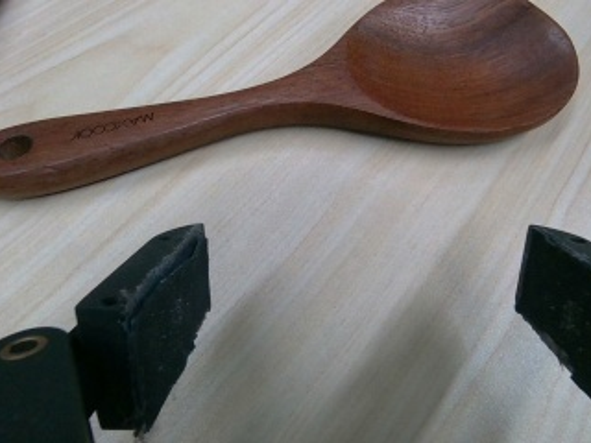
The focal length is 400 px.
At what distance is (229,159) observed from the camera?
140 mm

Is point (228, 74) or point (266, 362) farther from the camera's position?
point (228, 74)

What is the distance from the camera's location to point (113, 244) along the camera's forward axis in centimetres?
12.7

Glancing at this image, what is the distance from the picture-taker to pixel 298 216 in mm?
131

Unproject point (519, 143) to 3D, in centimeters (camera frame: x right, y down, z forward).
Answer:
(8.5, -3.0, 14.4)

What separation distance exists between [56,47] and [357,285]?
149mm

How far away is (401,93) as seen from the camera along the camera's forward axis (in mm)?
139

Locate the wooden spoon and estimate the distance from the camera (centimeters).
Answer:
(307, 93), 13.5 centimeters

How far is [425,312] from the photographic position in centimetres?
11.7

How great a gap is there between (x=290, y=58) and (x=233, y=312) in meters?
0.104

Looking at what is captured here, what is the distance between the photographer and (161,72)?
158mm

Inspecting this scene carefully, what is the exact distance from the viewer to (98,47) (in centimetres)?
16.3

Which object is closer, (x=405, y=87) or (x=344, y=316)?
(x=344, y=316)

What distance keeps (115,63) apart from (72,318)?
0.323 ft

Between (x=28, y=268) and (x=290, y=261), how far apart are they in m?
0.077

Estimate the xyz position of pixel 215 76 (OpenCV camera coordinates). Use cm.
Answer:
(-3.1, -5.6, 15.7)

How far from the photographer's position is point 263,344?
11.4cm

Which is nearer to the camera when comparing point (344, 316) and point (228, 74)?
point (344, 316)
